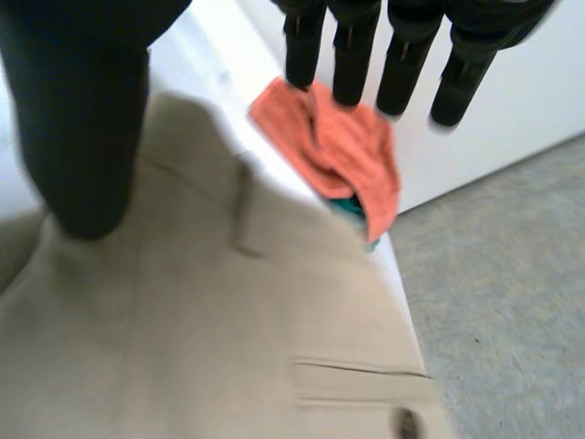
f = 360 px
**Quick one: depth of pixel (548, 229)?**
0.675 m

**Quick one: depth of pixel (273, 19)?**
0.616 m

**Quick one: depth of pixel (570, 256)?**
0.623 m

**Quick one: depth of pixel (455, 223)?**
0.805 m

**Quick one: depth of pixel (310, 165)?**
0.496 m

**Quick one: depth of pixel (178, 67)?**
0.333 m

